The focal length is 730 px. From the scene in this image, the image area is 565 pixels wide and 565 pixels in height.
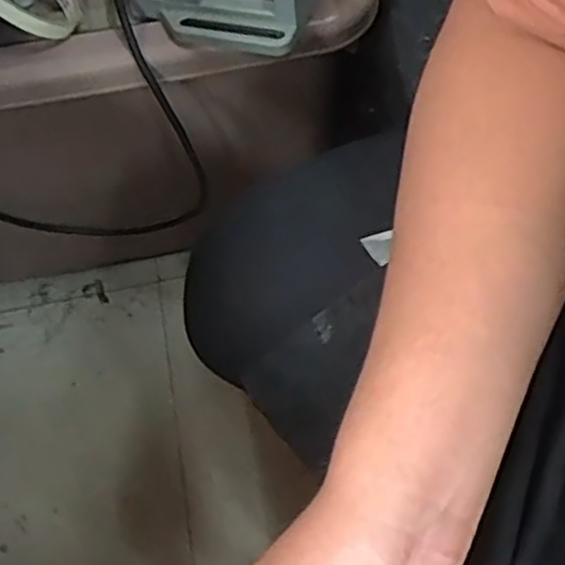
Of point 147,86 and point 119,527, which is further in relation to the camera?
point 119,527

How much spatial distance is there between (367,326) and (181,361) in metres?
0.51

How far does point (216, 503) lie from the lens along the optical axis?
77.1 centimetres

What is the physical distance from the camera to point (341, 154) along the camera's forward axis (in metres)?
0.47

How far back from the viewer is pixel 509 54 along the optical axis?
0.33 m

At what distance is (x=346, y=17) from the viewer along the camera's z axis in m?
0.56

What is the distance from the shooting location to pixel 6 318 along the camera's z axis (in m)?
0.89

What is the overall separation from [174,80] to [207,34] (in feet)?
0.16

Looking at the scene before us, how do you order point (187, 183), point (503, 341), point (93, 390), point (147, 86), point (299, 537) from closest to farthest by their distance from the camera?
point (299, 537) < point (503, 341) < point (147, 86) < point (187, 183) < point (93, 390)

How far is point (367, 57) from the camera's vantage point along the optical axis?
0.59 metres

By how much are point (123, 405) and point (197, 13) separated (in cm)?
46.5

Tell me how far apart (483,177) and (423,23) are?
298 millimetres

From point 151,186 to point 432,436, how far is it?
536mm

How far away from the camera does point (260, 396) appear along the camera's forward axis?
0.40m

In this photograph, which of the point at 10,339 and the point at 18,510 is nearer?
the point at 18,510

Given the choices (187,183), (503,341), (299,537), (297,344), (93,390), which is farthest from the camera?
(93,390)

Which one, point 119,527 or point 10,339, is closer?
point 119,527

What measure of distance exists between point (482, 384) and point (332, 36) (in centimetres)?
35.2

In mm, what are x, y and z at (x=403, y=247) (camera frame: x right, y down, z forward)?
(55, -16, 331)

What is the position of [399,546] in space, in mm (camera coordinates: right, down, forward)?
(43, 96, 264)

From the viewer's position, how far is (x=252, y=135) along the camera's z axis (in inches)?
26.78

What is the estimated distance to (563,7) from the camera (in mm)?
311

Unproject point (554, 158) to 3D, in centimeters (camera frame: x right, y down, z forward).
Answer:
(12.0, -5.5, 31.9)
